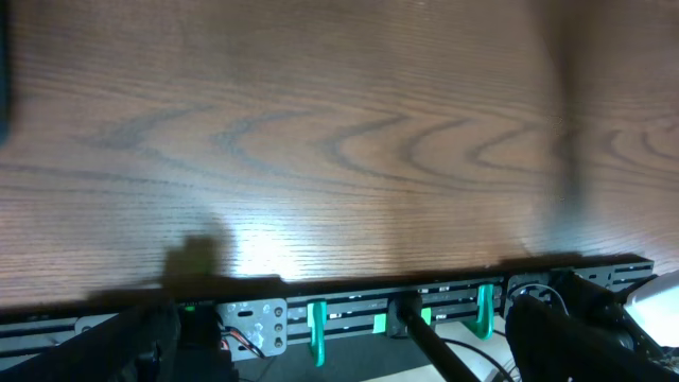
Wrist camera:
1. What's the distance from my viewpoint to the surface at (162,141) in metres?
0.341
2. which of the surface at (285,255) and the surface at (105,74) does the camera see from farther away
surface at (285,255)
3. What's the range from the camera to the surface at (428,35) in metres?
0.399
